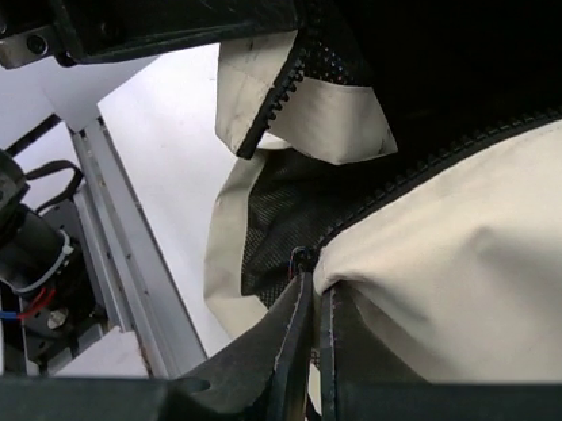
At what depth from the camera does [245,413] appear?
4.2cm

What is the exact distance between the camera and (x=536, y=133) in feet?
0.414

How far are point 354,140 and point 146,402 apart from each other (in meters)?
0.141

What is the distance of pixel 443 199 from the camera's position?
0.409 feet

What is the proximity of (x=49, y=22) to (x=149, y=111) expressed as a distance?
46.7 cm

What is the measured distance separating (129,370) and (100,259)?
0.462 ft

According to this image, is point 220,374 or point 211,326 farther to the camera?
point 211,326

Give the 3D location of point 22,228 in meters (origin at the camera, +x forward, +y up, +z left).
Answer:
(0.466, -0.015, 0.214)

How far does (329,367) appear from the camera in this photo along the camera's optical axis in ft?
0.277

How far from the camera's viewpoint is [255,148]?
16.4 centimetres

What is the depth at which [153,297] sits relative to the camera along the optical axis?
0.429 meters

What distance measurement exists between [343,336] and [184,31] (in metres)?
0.115

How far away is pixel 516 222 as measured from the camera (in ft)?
0.392

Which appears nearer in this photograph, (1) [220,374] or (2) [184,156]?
(1) [220,374]

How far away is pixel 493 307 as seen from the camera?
0.124 meters

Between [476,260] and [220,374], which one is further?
[476,260]

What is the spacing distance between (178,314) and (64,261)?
0.492 feet

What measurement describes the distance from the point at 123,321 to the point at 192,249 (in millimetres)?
76

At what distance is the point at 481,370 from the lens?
12.8 cm

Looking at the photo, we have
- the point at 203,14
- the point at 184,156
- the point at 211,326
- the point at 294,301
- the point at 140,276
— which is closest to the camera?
the point at 294,301

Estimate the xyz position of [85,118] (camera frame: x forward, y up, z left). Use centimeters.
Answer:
(76.1, 12.5, 26.4)

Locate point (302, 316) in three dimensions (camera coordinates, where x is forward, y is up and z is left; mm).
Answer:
(112, -22, -5)

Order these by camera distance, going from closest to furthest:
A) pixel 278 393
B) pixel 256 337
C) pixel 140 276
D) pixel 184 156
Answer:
1. pixel 278 393
2. pixel 256 337
3. pixel 140 276
4. pixel 184 156
